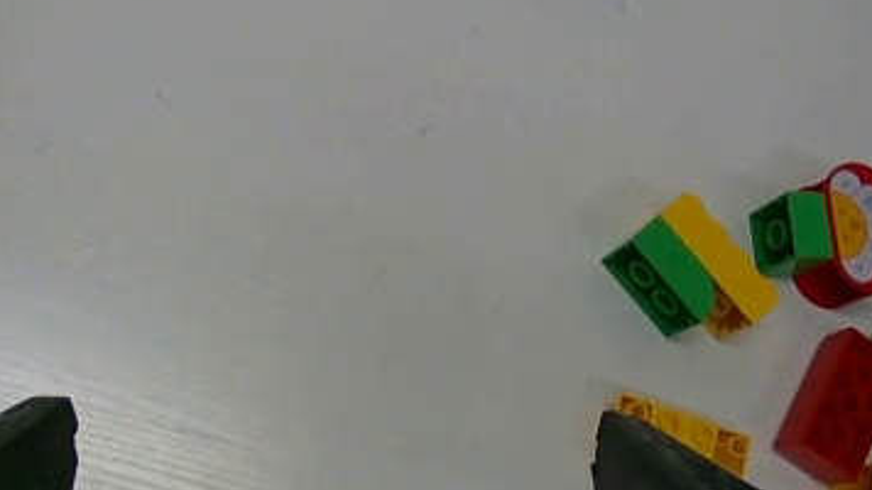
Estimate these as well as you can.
<question>If tape were laid horizontally from the left edge of the picture, which would it reach using less tape, the green brick at (789, 229) or the green lego at (652, 265)?</question>
<answer>The green lego</answer>
<question>In the camera image, does the green lego at (652, 265) fail to be on the gripper's left?</question>
<answer>Yes</answer>
